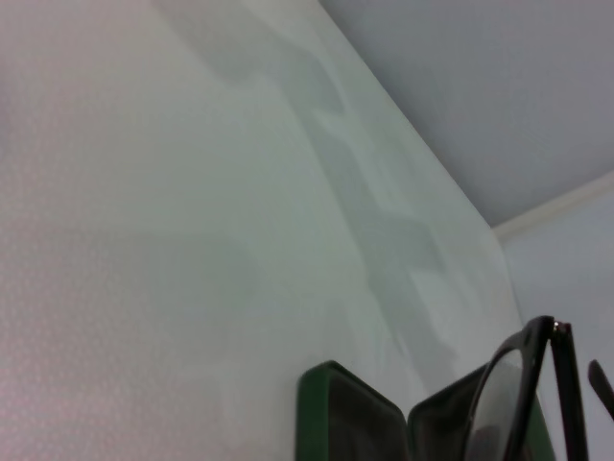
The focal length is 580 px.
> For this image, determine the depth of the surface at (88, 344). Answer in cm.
It's 17.6 cm away.
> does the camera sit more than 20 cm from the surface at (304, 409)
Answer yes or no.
Yes.
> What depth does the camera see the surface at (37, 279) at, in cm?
About 17.1 cm.
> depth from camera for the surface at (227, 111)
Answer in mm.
About 313 mm from the camera.
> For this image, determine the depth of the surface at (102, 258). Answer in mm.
Depth: 195 mm.
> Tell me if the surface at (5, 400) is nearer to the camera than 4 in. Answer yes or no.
No.
